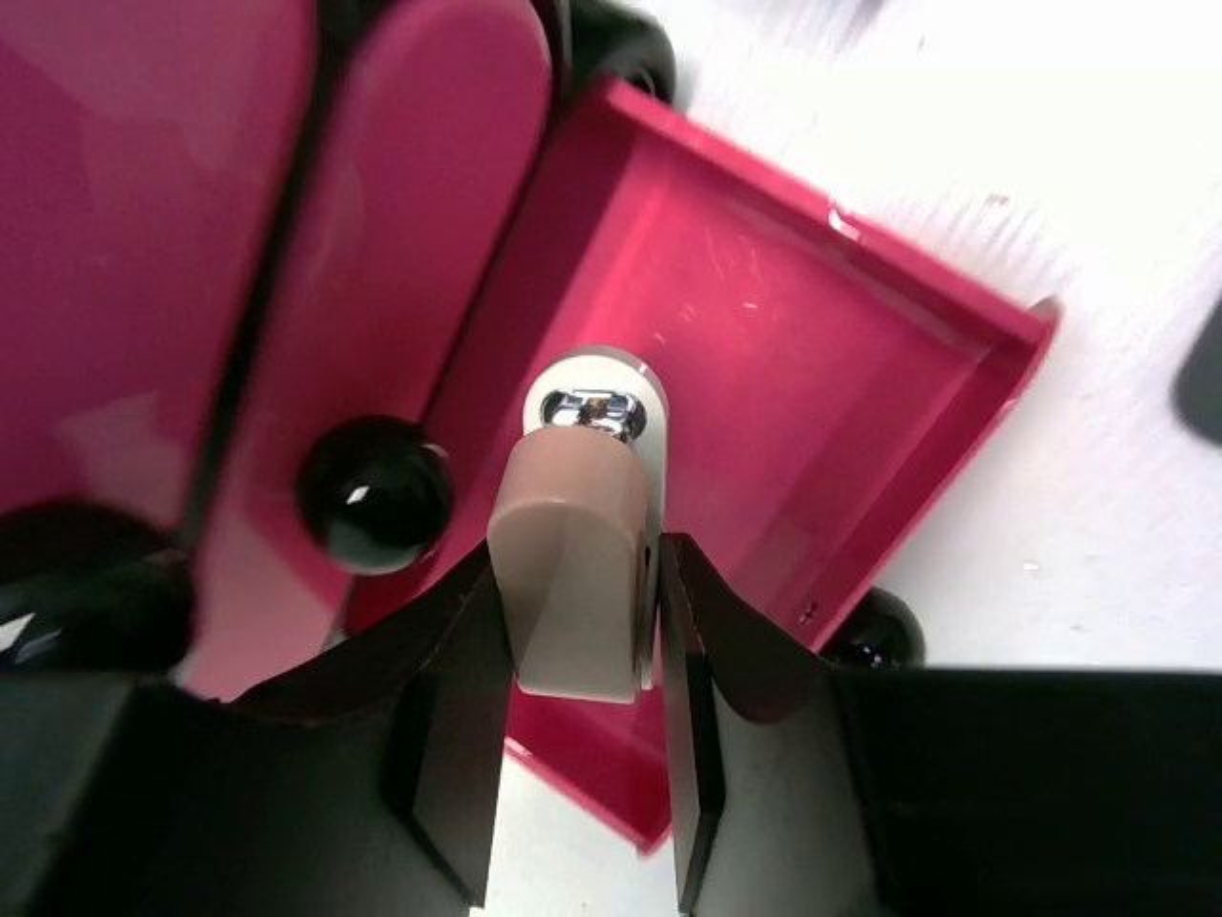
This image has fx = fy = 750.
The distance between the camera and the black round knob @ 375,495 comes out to 13 cm.
